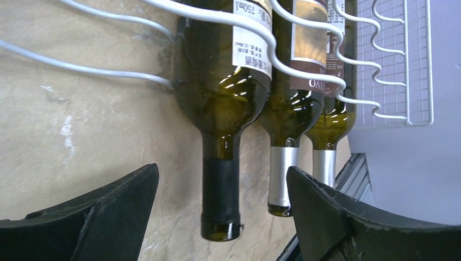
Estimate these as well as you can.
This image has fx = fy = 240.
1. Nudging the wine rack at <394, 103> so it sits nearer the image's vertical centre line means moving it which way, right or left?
left
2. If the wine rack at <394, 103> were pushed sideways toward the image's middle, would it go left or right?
left
